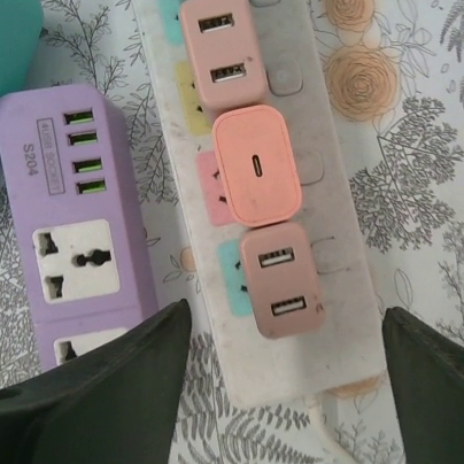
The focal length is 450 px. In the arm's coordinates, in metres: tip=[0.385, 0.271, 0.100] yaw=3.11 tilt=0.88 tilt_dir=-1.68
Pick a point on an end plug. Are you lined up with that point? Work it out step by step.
End plug: pixel (281, 279)
Spot straight below the gripper: (282, 309)
Error right in the picture ≈ 0.000 m
Error up in the picture ≈ 0.011 m
Picture right, in the arm's axes = (cos(yaw), sin(yaw)) = (cos(3.11), sin(3.11)) = (-1.000, 0.032)
Picture up, in the arm's axes = (-sin(yaw), cos(yaw)) = (-0.032, -1.000)
Move = error right × picture right + error up × picture up = 0.000 × (-1.000, 0.032) + 0.011 × (-0.032, -1.000) = (0.000, -0.011) m
Goal = tip + move = (0.385, 0.271) + (0.000, -0.011) = (0.385, 0.260) m
Distance to move = √(0.000² + (-0.011)²) = 0.011 m
Lined up (within 0.02 m)? 0.011 < 0.02, so yes
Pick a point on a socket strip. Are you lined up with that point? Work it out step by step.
Socket strip: pixel (358, 311)
Spot straight below the gripper: (282, 309)
Error right in the picture ≈ 0.038 m
Error up in the picture ≈ -0.006 m
Picture right, in the arm's axes = (cos(yaw), sin(yaw)) = (cos(3.11), sin(3.11)) = (-1.000, 0.032)
Picture up, in the arm's axes = (-sin(yaw), cos(yaw)) = (-0.032, -1.000)
Move = error right × picture right + error up × picture up = 0.038 × (-1.000, 0.032) + (-0.006) × (-0.032, -1.000) = (-0.038, 0.007) m
Goal = tip + move = (0.385, 0.271) + (-0.038, 0.007) = (0.347, 0.278) m
Distance to move = √((-0.038)² + 0.007²) = 0.039 m
Lined up (within 0.02 m)? 0.039 ≥ 0.02, so no
